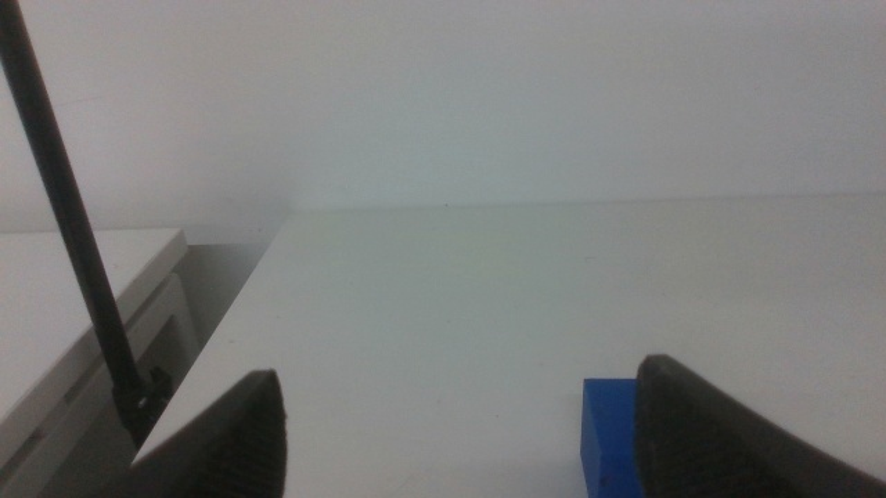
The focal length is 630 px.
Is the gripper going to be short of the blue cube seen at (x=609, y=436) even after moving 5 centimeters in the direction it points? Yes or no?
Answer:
Yes
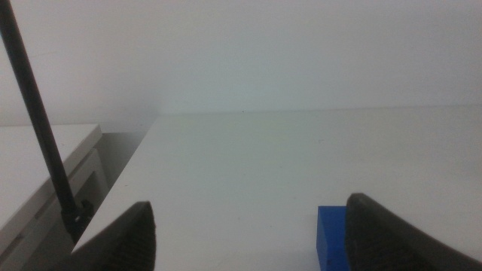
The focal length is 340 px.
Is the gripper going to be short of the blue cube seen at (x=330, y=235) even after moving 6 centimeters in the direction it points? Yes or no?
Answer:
Yes
